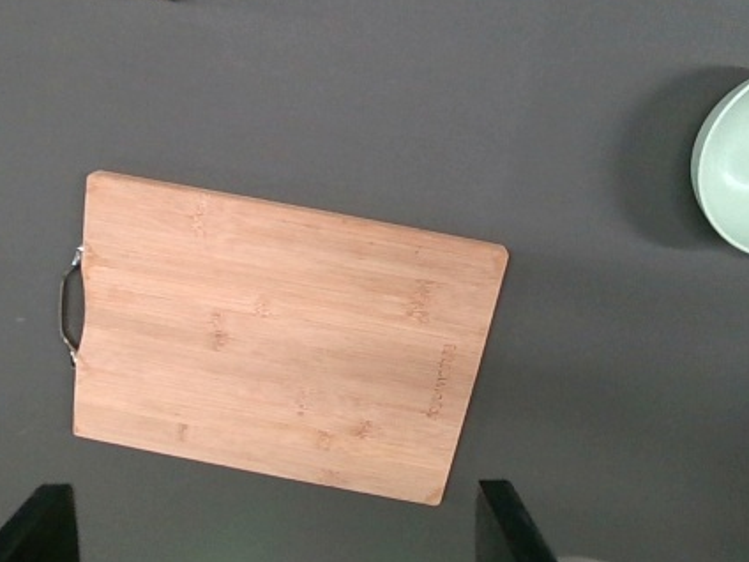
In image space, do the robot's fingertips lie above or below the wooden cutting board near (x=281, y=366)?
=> The robot's fingertips appear below the wooden cutting board near (x=281, y=366) in the photo.
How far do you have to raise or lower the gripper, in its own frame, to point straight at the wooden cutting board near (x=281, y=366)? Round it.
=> Go 6 centimetres down.
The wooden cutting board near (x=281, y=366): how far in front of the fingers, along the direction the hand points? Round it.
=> About 40 centimetres along the axis.
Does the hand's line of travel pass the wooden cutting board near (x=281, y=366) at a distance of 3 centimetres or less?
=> no
